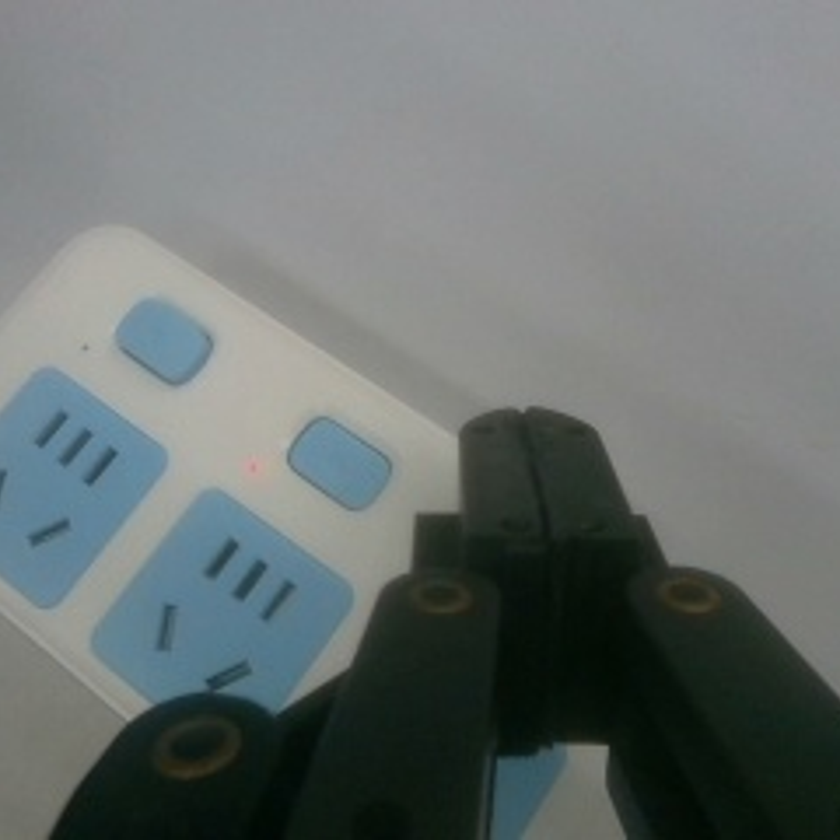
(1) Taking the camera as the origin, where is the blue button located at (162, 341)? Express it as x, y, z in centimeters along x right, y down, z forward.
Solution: (-5.5, -1.5, 14.3)
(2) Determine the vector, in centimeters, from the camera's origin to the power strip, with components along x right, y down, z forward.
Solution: (-5.4, 0.9, 13.7)
